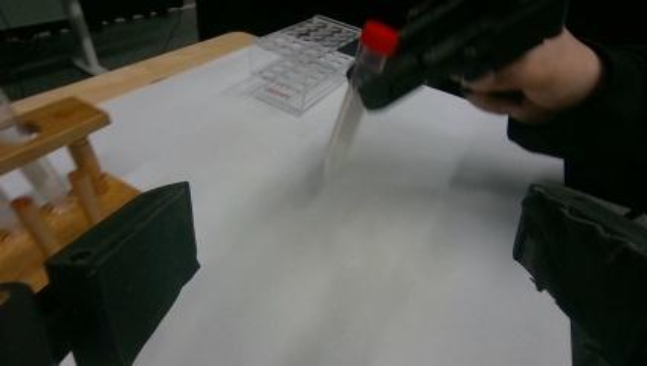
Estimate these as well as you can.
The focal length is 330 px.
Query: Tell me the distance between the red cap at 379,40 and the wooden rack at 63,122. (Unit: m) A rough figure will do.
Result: 0.20 m
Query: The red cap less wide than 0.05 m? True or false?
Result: true
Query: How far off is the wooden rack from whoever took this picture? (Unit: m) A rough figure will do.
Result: 0.21 m
